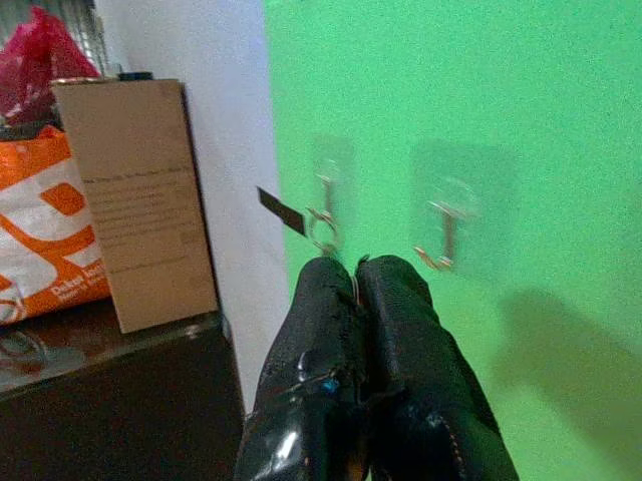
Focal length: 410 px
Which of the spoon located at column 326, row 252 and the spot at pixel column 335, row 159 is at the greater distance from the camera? Not in this picture
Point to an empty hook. column 447, row 226
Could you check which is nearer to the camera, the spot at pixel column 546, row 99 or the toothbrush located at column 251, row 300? Not in view
